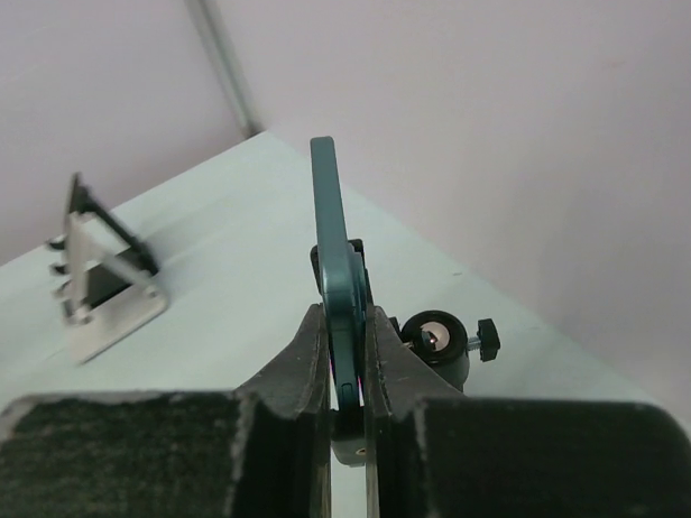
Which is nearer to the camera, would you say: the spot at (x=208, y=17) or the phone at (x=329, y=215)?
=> the phone at (x=329, y=215)
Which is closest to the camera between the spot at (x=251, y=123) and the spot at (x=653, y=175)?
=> the spot at (x=653, y=175)
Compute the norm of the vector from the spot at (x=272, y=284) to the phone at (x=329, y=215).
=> approx. 14.2 in
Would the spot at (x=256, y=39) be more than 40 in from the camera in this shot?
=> nope
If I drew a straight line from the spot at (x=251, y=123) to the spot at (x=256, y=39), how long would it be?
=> approx. 8.0 in
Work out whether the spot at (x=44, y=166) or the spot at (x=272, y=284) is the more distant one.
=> the spot at (x=44, y=166)
